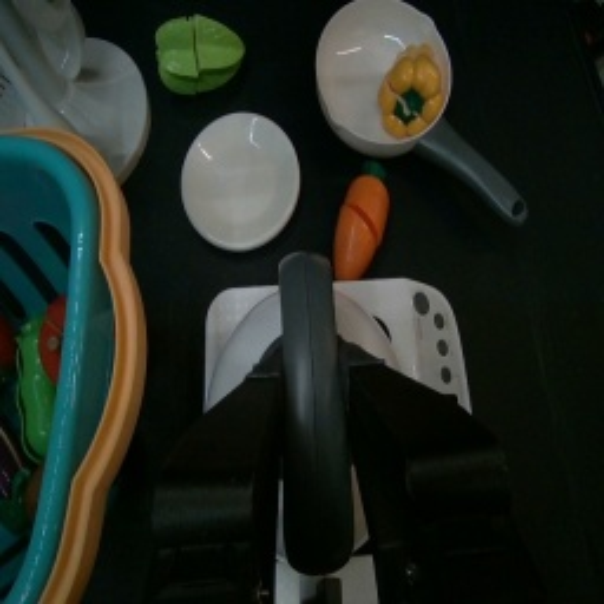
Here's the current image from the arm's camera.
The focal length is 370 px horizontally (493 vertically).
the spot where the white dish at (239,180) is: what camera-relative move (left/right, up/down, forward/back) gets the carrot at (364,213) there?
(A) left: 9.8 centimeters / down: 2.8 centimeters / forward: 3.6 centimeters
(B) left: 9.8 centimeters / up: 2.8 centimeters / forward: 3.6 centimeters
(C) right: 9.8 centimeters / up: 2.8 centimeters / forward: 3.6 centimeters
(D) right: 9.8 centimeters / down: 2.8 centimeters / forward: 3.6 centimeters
(B)
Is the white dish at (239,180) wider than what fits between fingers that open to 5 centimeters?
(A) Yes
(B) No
(A)
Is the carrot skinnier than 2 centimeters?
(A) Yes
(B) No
(B)
